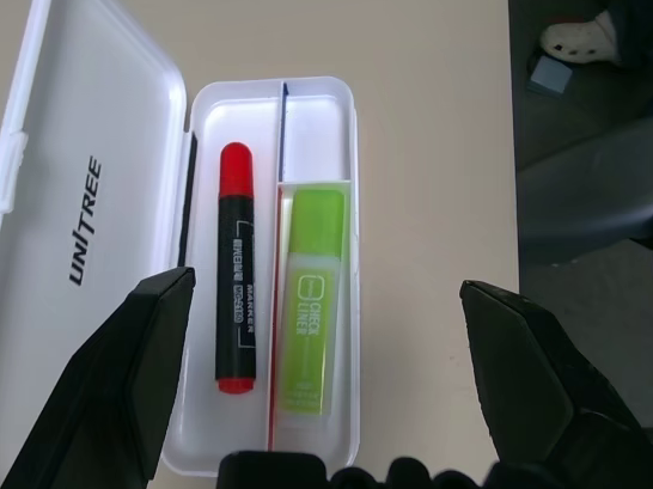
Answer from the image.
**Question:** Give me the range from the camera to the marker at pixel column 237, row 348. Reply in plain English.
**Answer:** Approximately 208 mm.

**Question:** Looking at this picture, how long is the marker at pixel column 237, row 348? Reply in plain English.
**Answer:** Estimated 125 mm.

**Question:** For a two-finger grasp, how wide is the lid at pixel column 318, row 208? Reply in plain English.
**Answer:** That'd be about 25 mm.

